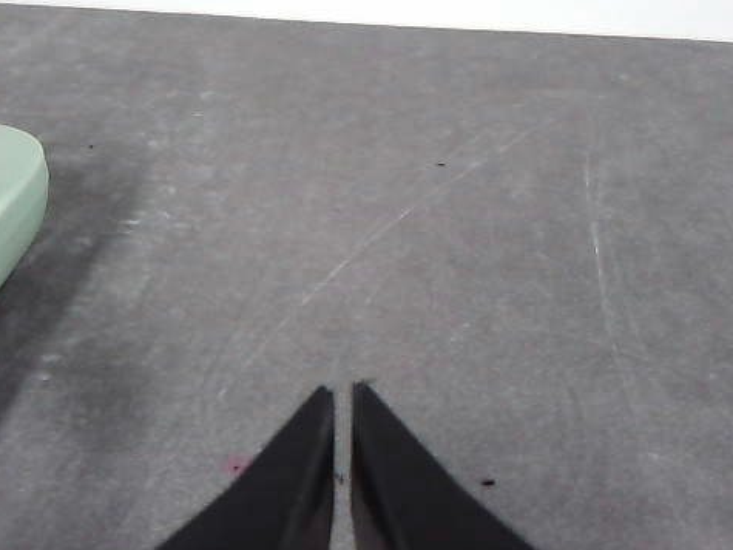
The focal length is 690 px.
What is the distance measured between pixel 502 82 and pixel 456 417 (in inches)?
15.21

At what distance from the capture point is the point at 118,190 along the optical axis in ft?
1.317

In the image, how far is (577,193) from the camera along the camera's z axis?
438mm

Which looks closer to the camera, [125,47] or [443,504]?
[443,504]

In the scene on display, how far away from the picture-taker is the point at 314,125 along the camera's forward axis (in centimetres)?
49.3

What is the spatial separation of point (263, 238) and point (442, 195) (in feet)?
0.387

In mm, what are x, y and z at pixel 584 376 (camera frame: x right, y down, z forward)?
(93, 43, 306)

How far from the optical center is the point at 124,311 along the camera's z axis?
0.316m

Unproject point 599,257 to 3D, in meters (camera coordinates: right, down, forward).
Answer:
(0.126, -0.010, 0.382)

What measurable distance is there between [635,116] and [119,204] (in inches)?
15.42

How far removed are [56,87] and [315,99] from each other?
0.645ft

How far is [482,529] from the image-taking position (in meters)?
0.079

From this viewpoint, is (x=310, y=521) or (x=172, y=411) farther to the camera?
(x=172, y=411)

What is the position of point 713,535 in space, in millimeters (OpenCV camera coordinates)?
(118, 89, 248)

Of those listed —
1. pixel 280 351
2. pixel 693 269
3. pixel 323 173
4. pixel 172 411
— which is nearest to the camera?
pixel 172 411

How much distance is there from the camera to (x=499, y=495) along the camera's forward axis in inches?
9.99

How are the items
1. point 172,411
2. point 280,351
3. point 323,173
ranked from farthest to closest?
point 323,173 > point 280,351 > point 172,411

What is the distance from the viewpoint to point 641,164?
0.477m

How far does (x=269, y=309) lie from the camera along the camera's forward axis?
32.6 cm

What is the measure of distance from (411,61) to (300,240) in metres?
0.309

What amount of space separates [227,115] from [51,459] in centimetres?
30.8

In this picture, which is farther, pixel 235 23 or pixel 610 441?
pixel 235 23

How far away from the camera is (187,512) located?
237 mm
